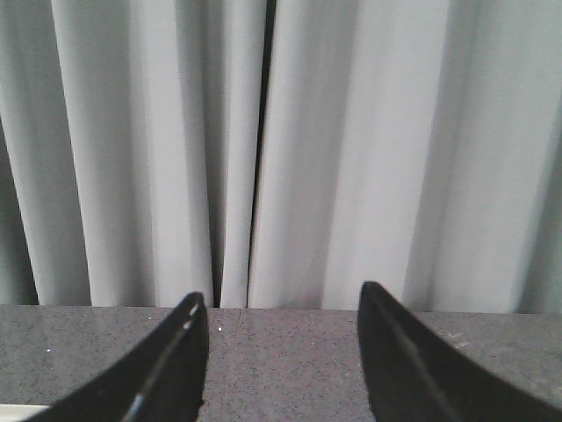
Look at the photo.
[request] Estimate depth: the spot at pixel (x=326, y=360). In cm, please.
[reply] 56.3 cm from the camera.
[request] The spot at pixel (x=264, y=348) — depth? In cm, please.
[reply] About 58.2 cm.
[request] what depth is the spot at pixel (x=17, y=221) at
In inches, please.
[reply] Roughly 26.3 in from the viewpoint.
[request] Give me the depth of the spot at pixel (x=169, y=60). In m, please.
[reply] Looks like 0.529 m.
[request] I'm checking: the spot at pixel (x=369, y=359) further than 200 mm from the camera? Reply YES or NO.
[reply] NO
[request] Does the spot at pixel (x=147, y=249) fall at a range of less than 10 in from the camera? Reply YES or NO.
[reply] NO
